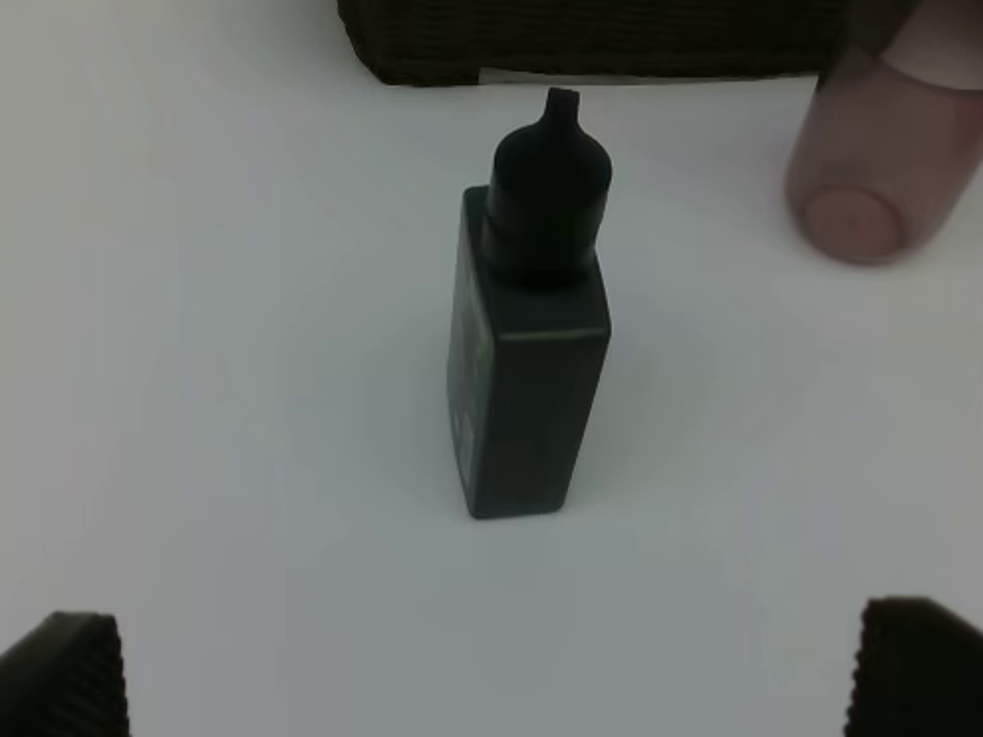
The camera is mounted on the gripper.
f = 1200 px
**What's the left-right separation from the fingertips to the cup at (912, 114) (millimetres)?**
right by 159 mm

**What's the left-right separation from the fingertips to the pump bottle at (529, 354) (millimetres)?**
right by 18 mm

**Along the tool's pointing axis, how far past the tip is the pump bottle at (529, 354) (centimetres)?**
~20.4 cm

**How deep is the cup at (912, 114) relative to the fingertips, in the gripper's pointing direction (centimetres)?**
~32.1 cm

